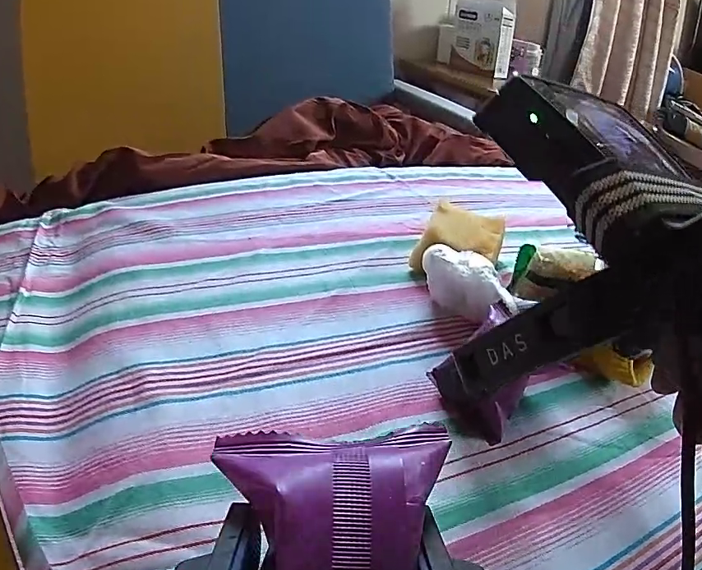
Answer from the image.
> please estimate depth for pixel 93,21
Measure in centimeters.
75.4 centimeters
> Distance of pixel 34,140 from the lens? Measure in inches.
30.6 inches
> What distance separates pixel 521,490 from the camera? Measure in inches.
7.9 inches
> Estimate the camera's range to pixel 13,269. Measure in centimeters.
32.2 centimeters
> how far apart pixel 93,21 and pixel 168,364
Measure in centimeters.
82.9 centimeters
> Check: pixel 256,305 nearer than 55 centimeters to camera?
Yep
